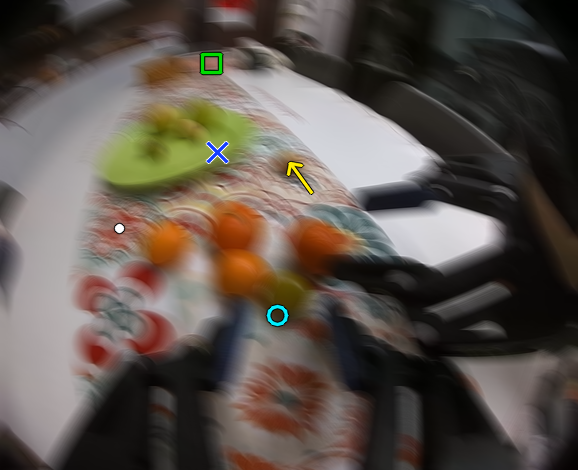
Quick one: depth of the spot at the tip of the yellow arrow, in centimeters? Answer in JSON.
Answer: {"answer_cm": 22.7}
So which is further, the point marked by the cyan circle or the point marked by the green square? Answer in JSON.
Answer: {"answer": "point marked by the green square"}
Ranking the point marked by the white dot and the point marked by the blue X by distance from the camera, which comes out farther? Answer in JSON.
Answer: {"answer": "point marked by the blue X"}
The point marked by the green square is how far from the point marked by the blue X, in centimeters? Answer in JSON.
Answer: {"answer_cm": 74.2}
